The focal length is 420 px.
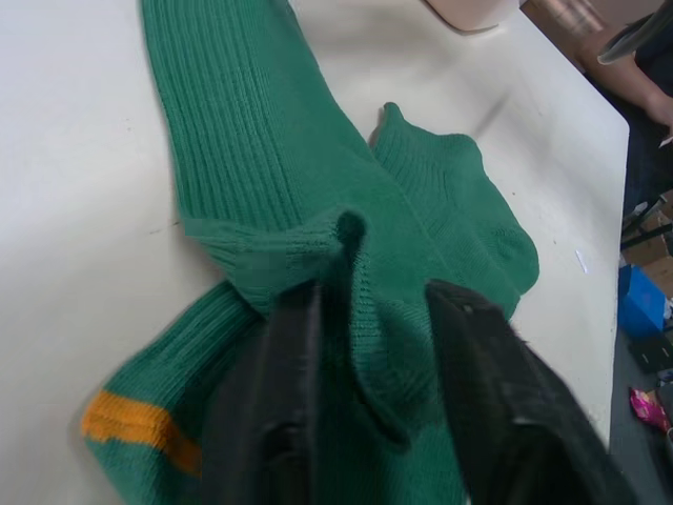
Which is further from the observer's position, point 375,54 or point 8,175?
point 375,54

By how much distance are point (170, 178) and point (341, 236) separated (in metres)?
0.058

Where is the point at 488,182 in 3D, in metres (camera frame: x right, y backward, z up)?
(0.079, -0.217, 0.036)

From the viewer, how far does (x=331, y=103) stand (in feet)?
0.532

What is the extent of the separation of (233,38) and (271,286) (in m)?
0.095

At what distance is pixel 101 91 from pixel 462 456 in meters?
0.138

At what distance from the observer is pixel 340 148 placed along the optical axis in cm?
14.5

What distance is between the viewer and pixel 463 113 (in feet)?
0.885

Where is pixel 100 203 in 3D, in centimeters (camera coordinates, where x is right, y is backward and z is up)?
(-6.3, -10.9, 1.3)

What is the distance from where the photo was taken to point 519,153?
0.948ft

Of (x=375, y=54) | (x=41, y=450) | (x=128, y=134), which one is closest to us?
(x=41, y=450)

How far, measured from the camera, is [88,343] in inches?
3.62

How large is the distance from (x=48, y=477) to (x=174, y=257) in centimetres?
5.3

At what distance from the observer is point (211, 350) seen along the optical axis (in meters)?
0.094

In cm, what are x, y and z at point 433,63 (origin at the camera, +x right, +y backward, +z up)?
(6.6, -28.3, 12.9)

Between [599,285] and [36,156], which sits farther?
[599,285]

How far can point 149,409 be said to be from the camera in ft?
0.266

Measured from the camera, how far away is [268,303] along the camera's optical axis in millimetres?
97

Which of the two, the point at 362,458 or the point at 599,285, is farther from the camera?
the point at 599,285

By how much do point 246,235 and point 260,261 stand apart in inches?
0.41

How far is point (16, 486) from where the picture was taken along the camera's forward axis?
7.5cm

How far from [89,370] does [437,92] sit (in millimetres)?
247

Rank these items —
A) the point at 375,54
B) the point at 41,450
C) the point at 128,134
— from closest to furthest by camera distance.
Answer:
the point at 41,450 → the point at 128,134 → the point at 375,54
